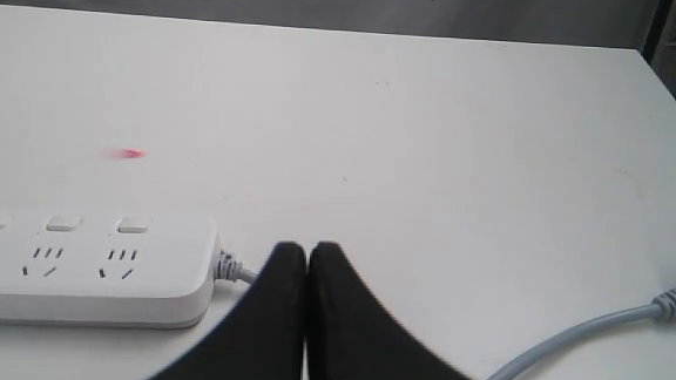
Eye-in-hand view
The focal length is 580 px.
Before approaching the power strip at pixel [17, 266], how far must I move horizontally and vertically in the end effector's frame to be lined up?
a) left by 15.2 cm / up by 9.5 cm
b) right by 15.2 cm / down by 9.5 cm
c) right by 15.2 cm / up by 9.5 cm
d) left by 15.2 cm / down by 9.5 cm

d

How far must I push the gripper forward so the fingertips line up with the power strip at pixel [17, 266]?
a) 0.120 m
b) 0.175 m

b

